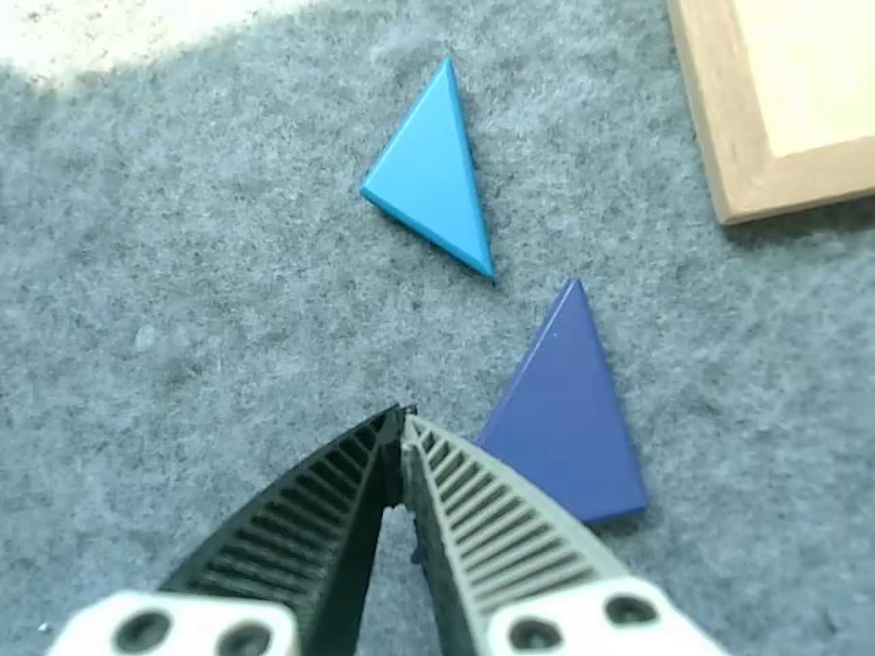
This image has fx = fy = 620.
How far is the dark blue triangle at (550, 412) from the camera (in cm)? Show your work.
Real span ≈ 2.7 cm
Edges: (480, 434), (616, 392)
Apparent span = √((616 - 480)² + (434 - 392)²) = 142 px
Depth = focal length × real span / apparent span = 620 × 2.7 / 142 = 11.8 cm
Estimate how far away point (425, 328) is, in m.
0.14
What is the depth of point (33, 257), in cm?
15.7
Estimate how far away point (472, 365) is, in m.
0.13
